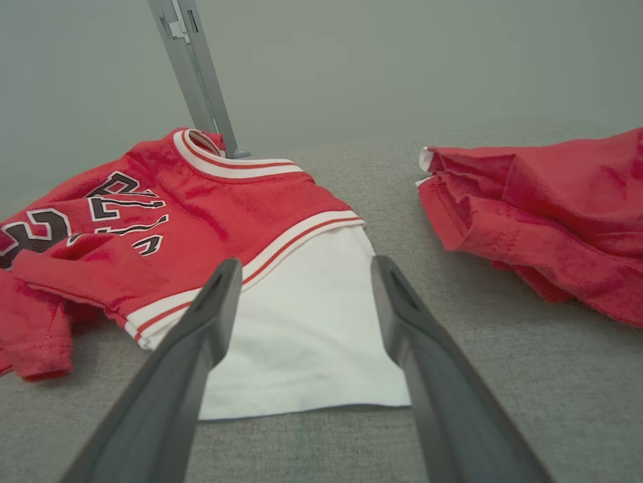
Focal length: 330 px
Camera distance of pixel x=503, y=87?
about 65.0 centimeters

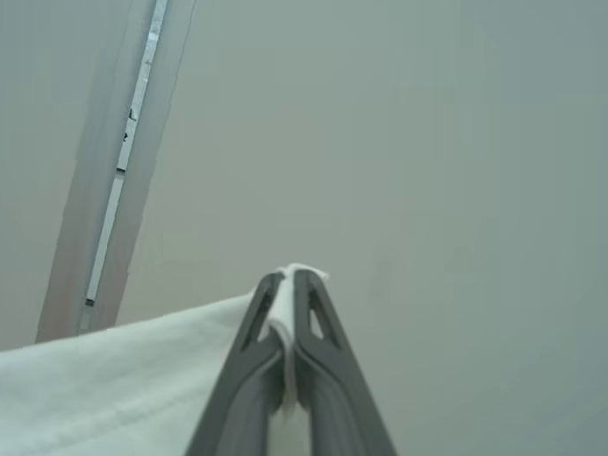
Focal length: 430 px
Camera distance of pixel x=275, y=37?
about 48.2 centimeters

